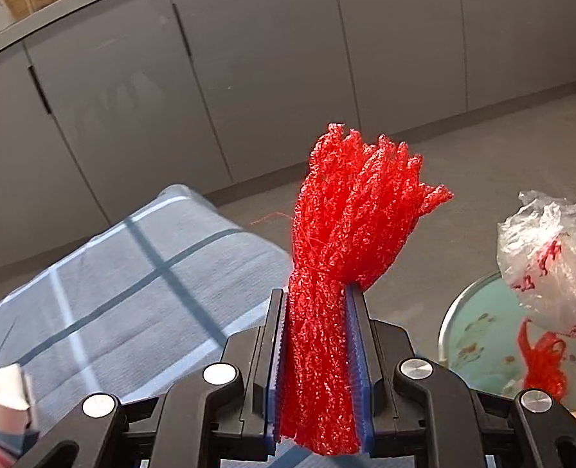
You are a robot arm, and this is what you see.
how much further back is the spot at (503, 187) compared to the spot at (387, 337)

Approximately 941 mm.

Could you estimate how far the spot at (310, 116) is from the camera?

Approximately 1129 mm.

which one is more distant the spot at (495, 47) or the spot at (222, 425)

The spot at (495, 47).

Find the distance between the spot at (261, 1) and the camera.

Approximately 891 mm.

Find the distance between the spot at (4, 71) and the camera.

Approximately 818 mm.

